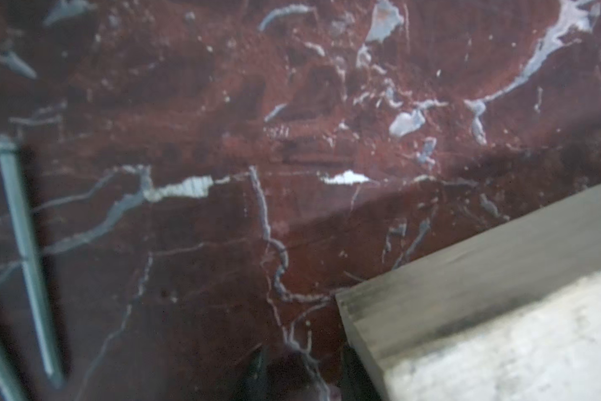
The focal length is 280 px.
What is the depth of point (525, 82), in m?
0.103
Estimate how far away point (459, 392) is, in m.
0.065
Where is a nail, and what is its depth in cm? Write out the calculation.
Position in the image: (5, 150)
Opposite edges: (2, 134), (60, 387)
Size in pixels = √((60 - 2)² + (387 - 134)²) = 260 px
Actual size ≈ 7.3 cm
Distance from the camera = focal length · actual size / size in pixels = 280 · 7.3 / 260 = 7.9 cm
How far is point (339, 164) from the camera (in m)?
0.095
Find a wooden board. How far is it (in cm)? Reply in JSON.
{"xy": [497, 336], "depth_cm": 6.5}
